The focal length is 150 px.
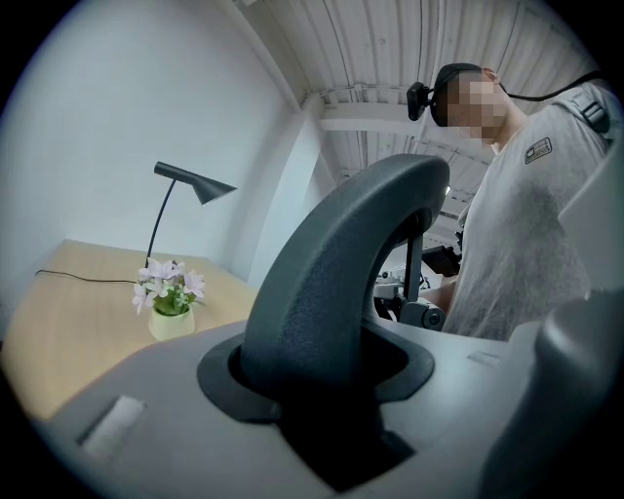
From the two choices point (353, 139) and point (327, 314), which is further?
point (353, 139)

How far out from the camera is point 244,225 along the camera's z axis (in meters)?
1.311

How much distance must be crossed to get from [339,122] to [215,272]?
1.985 meters

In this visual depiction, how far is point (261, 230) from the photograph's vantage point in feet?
4.078

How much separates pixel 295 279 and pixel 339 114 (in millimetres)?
2123

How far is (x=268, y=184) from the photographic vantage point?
4.241 feet

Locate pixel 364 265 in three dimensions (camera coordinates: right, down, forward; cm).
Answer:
(2.5, 1.0, 7.1)

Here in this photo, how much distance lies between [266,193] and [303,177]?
1.759 ft

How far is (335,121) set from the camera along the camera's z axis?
4.726 feet

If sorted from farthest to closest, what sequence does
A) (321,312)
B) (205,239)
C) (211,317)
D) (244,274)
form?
(244,274), (205,239), (211,317), (321,312)

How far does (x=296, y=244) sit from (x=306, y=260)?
11 millimetres

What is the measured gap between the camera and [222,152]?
895 mm

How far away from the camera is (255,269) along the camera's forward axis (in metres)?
1.278

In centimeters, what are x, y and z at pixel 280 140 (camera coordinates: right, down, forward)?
(-36.1, -110.9, 134.4)

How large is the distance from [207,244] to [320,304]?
1.276 meters

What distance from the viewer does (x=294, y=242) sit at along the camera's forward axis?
73 mm

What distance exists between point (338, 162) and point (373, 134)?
106.3 cm

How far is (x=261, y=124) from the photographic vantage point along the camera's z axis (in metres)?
1.083

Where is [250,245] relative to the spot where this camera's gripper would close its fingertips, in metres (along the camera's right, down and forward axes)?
(-0.588, -0.056, 1.152)

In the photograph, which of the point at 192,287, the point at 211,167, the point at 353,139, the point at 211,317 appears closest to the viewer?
the point at 192,287

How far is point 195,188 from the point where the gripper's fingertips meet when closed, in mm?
572

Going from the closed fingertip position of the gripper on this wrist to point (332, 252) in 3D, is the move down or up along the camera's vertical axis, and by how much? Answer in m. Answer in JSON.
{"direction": "up", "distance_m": 0.050}

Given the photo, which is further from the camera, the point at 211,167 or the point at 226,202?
the point at 226,202

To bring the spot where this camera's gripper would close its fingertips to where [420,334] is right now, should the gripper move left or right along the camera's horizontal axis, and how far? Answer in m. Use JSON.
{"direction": "right", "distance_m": 0.056}

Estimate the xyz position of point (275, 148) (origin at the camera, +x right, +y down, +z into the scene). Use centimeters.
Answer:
(-40.5, -100.9, 134.2)

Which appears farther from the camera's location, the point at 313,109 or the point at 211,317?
the point at 313,109

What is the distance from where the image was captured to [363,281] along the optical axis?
71mm
